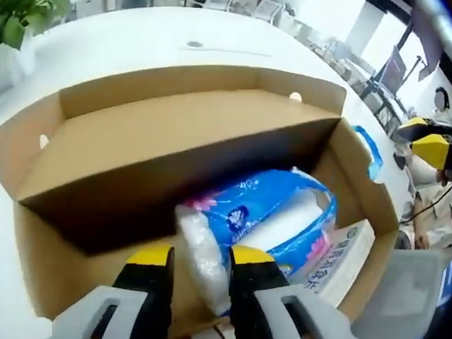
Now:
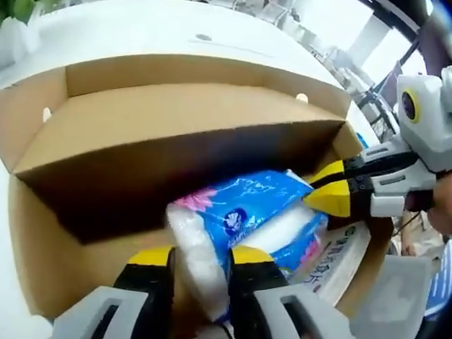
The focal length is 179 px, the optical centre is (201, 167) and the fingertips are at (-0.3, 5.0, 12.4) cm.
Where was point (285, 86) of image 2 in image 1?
[278, 86]
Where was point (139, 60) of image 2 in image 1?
[131, 77]
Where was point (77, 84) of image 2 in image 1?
[72, 106]
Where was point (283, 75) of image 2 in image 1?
[276, 75]
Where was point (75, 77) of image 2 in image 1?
[70, 100]
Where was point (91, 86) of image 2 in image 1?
[86, 107]
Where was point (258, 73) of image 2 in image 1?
[250, 76]
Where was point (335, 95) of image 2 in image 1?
[328, 91]
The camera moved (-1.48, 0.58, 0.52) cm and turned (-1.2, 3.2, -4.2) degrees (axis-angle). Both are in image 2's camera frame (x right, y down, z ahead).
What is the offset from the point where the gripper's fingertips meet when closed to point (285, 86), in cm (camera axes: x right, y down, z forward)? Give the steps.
In image 1: (278, 86)
Lens distortion: too large to triangulate
Depth by eye ≈ 23.5 cm
Right of the camera ≈ 12.9 cm
Down from the camera ≈ -12.5 cm
From the fingertips = (right, down, depth) − fingertips = (12.9, -12.5, 23.5) − (-0.3, 5.0, 12.4) = (13.2, -17.5, 11.1) cm
Would closing now pinch that exact spot? no
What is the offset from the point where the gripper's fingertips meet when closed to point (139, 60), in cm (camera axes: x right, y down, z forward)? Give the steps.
In image 1: (131, 77)
Lens distortion: large, but it has little effect on this depth
Corrected for the turn = (131, 77) rotated by (1.2, -3.2, 4.2) degrees = (126, 65)
Disparity in x = 126 − 139 = -13 px
Pixels from centre = 126 − 201 = -75 px
Depth = (focal length × move right − pixels from centre × move ahead) / disparity = (179 × (-1.48) − (-75) × 0.52) / (-13) = (-264.92 − (-39)) / (-13) = -225.92 / (-13) = 17.4 cm
Right of the camera ≈ -7.3 cm
Down from the camera ≈ -12.5 cm
From the fingertips = (right, down, depth) − fingertips = (-7.3, -12.5, 17.4) − (-0.3, 5.0, 12.4) = (-7.0, -17.5, 5.0) cm
Would closing now pinch that exact spot? no
